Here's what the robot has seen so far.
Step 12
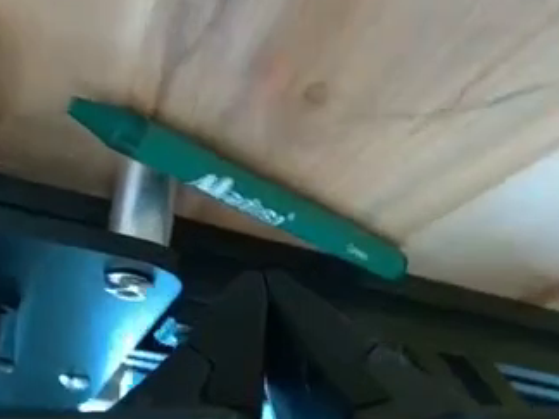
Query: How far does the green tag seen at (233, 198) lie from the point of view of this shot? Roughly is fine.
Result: 12 cm
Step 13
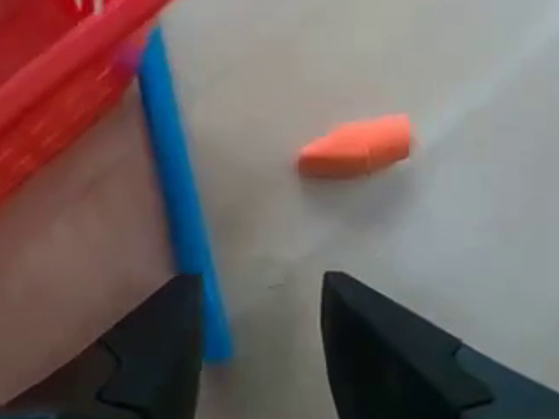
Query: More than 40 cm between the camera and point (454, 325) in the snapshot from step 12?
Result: No
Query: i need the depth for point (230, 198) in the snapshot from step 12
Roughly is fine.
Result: 12 cm
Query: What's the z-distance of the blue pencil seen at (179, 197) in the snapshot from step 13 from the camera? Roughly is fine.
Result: 12 cm
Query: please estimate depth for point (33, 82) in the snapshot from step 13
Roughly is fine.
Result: 7 cm
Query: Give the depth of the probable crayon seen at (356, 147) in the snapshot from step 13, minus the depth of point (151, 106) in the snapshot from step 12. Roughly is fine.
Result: 2 cm
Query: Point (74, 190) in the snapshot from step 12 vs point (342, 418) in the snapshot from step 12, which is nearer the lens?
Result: Point (342, 418) in the snapshot from step 12
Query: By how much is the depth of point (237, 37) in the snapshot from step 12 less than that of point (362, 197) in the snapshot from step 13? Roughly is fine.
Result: 4 cm
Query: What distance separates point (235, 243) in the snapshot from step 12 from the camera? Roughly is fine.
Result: 14 cm
